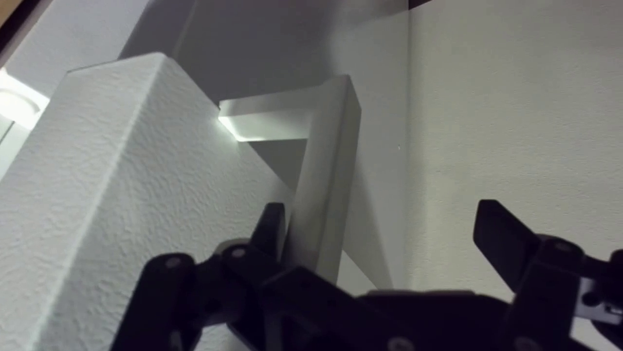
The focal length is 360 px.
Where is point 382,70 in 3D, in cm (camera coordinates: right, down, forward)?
(17.6, -26.9, 91.2)

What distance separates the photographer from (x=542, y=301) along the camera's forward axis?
0.085 meters

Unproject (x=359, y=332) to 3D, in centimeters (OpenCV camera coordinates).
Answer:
(0.9, 3.2, 7.3)

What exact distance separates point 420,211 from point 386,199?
0.143 meters

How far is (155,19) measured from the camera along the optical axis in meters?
0.252

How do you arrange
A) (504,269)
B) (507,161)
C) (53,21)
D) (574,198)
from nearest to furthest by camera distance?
1. (504,269)
2. (53,21)
3. (574,198)
4. (507,161)

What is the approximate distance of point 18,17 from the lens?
1.063 ft

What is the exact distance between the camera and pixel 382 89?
89.1 centimetres

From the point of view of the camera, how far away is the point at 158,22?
0.255 metres

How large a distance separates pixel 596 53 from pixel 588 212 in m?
0.434

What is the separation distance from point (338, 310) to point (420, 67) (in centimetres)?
115.0

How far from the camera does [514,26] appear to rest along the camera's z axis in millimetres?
1036

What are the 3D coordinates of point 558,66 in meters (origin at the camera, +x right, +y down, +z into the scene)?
(0.626, -0.280, 0.915)

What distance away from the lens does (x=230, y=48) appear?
427 mm

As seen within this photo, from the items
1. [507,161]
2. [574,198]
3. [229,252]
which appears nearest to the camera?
[229,252]

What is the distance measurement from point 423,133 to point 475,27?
0.395m

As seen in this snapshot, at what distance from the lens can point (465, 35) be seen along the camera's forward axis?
1101mm

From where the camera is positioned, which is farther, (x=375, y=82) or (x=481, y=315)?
(x=375, y=82)

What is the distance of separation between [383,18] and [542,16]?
45.4 cm

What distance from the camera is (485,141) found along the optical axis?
0.910 m

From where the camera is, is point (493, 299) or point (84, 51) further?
point (84, 51)

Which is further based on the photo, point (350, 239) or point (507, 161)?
point (507, 161)

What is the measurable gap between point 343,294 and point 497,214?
0.290 ft
